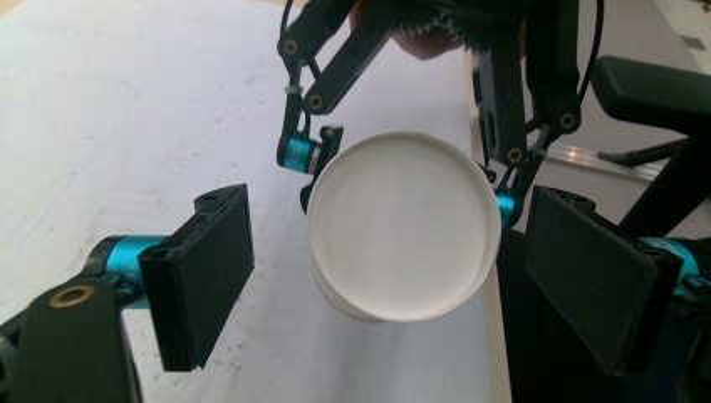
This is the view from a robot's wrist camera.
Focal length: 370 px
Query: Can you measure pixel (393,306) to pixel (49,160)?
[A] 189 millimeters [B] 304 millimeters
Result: [B]
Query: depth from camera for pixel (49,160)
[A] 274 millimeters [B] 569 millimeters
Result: [A]
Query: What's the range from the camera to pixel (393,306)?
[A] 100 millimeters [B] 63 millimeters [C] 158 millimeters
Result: [A]
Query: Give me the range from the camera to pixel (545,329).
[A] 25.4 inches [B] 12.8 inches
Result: [B]
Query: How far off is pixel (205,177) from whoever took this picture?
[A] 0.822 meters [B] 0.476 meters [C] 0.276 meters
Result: [C]
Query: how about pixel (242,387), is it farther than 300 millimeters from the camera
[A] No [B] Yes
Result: [A]
